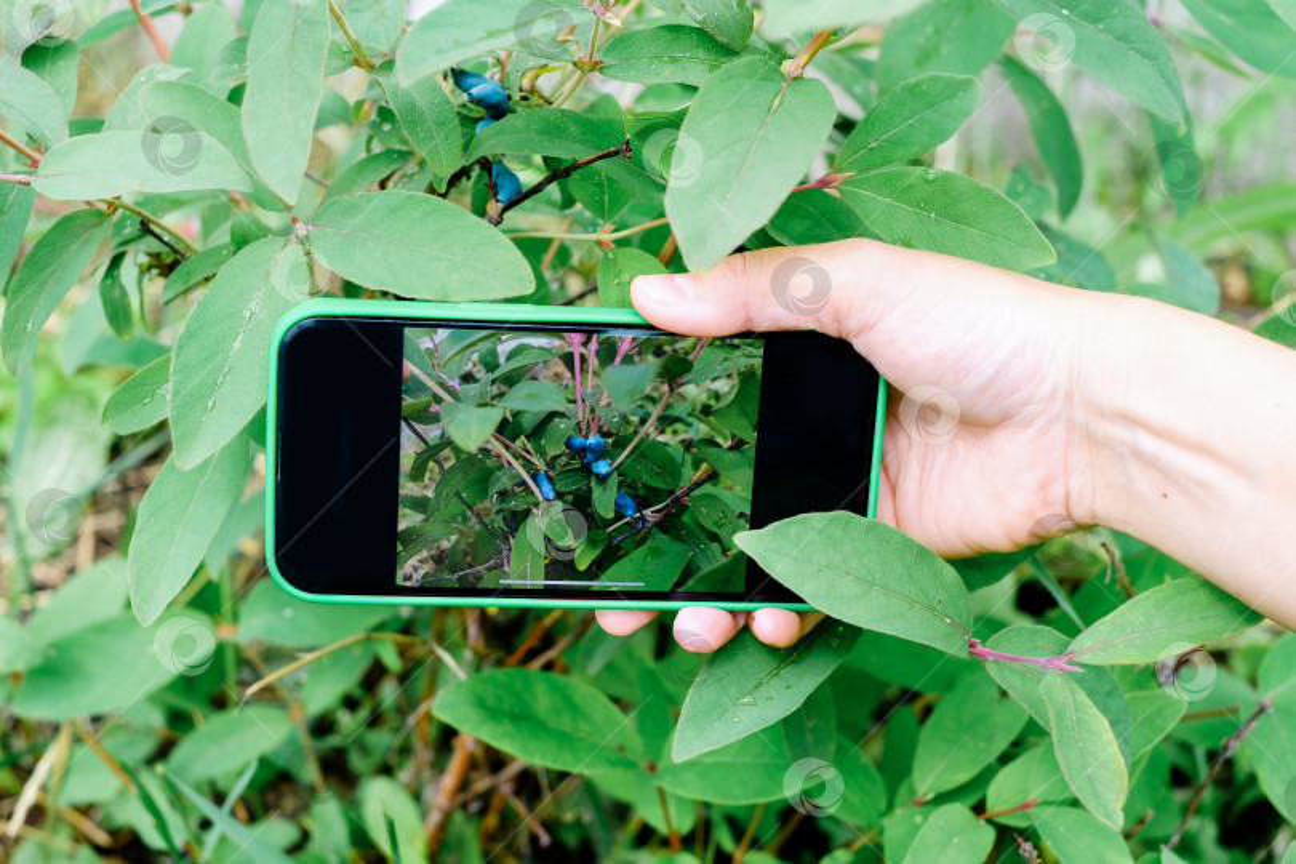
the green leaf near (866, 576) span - 54mm
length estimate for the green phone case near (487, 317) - 146mm
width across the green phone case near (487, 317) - 73mm
